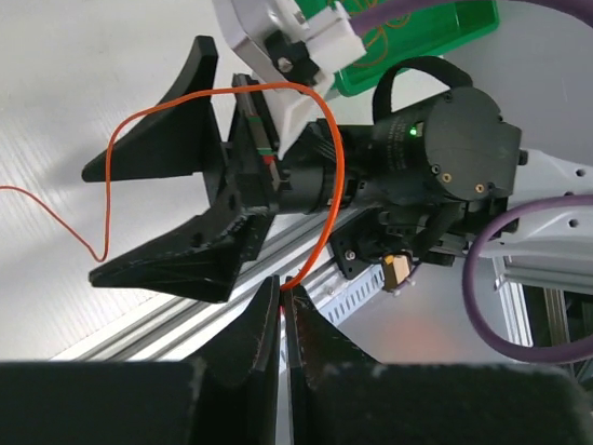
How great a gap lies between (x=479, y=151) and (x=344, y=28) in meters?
0.10

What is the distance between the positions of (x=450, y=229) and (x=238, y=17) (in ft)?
0.68

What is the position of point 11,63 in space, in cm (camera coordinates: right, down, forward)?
(-22.9, -12.8, 33.5)

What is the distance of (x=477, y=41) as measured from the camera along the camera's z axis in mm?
711

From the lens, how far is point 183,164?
0.986ft

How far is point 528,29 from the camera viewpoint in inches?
25.84

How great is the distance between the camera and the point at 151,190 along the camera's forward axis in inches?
16.11

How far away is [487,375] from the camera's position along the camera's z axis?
0.108ft

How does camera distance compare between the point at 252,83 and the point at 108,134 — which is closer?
the point at 252,83

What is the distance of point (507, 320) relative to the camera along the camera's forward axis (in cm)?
82.9

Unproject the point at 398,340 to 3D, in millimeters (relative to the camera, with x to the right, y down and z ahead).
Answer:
(156, 182, 649)

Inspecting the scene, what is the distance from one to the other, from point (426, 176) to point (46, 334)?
0.34 m

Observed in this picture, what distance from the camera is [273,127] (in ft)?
0.70

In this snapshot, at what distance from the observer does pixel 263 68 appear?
18.3cm

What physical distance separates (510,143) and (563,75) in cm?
54.8

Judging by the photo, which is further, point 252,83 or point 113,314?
point 113,314

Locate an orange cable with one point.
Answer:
(211, 91)

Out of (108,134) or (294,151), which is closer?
(294,151)
